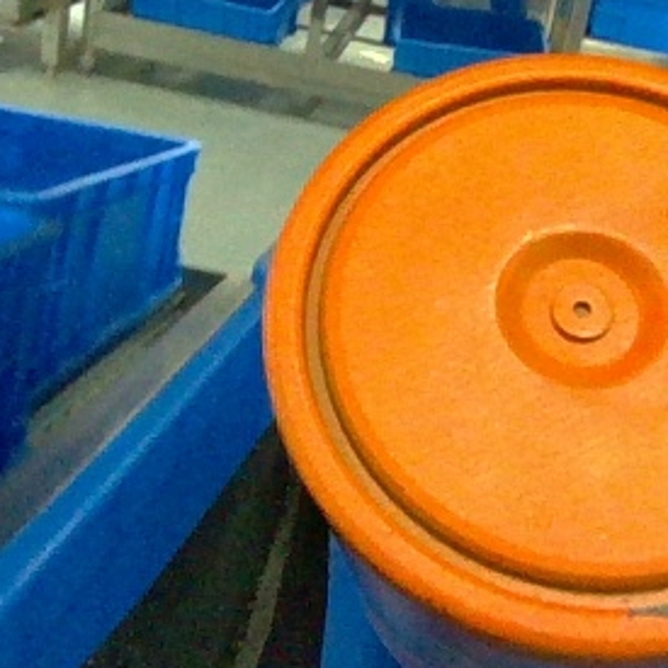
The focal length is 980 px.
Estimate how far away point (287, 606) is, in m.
0.067
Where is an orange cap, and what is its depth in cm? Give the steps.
Pixel: (567, 355)
Opposite edges: (564, 659), (577, 56)
Span in pixels = sqrt((577 - 564)^2 + (659 - 56)^2) = 603 px
Real span: about 4.1 cm
Distance from the camera = focal length * real span / span in pixels = 980 * 4.1 / 603 = 6.7 cm
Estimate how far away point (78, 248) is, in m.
0.771
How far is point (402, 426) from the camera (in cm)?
6.5
